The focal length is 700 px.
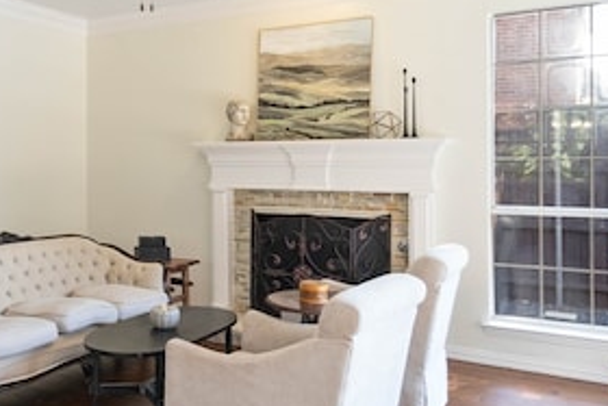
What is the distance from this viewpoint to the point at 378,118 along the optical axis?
17.7 ft

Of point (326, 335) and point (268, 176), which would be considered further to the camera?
point (268, 176)

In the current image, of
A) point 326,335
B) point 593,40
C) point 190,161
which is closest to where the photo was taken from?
point 326,335

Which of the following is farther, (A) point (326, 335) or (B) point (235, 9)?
(B) point (235, 9)

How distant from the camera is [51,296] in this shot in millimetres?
4627

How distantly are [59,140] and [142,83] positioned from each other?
916 millimetres

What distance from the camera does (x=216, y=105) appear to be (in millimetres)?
5914

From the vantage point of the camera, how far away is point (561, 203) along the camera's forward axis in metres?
5.07

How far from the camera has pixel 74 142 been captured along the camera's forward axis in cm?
633

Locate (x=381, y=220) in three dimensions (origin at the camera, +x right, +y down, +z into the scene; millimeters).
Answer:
(519, 127, 5360)

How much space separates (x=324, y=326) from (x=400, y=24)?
338 cm

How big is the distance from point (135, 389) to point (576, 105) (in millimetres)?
3332

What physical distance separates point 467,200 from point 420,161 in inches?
16.2

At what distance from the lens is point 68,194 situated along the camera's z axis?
626cm

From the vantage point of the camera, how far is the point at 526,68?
5.12 meters

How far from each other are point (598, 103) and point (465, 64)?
83 cm

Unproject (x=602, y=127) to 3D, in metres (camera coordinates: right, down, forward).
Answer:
(1.81, -0.48, 4.96)

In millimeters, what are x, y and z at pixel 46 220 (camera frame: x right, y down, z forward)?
(-2292, 157, 5979)

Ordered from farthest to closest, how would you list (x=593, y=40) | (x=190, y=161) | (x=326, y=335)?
1. (x=190, y=161)
2. (x=593, y=40)
3. (x=326, y=335)

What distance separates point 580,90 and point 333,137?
1605 mm

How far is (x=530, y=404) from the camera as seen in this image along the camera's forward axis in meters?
4.32

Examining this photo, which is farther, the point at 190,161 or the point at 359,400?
the point at 190,161

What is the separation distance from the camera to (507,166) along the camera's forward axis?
17.0ft
